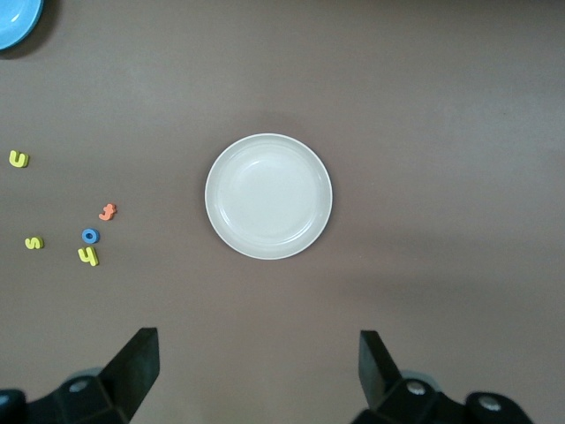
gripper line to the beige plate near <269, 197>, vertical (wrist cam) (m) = up 0.040
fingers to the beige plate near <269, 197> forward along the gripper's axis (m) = 0.400
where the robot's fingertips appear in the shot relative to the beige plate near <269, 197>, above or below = below
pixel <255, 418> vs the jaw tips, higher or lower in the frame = lower
